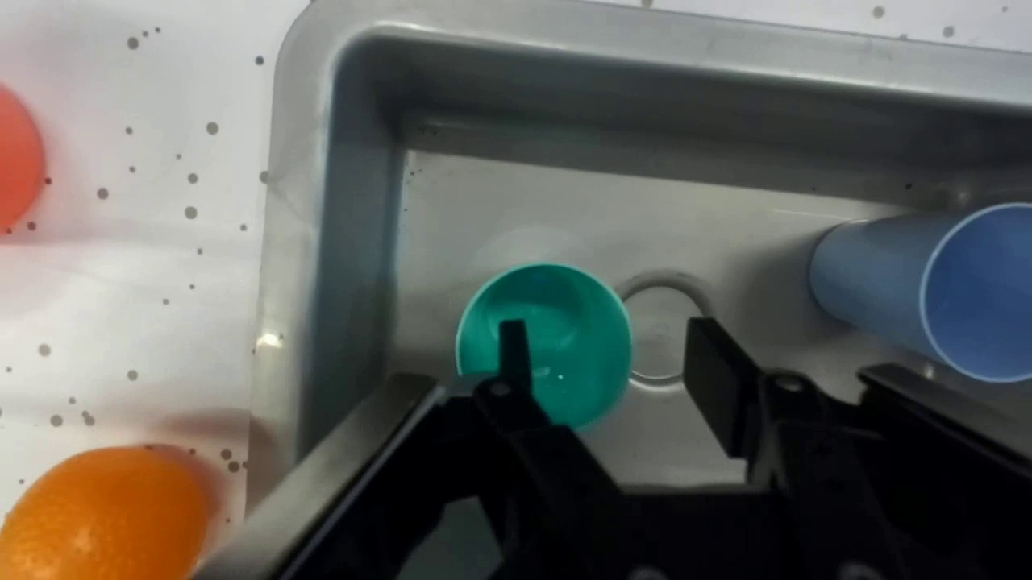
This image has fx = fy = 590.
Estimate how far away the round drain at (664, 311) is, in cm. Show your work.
Actual size ≈ 4.1 cm
Edges: (658, 272), (677, 383)
Size in the image = sqrt((677 - 658)^2 + (383 - 272)^2) = 113 px
Depth = focal length * actual size / size in the image = 590 * 4.1 / 113 = 21.4 cm
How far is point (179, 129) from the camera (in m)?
0.155
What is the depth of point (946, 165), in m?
0.198
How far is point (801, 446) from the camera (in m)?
0.093
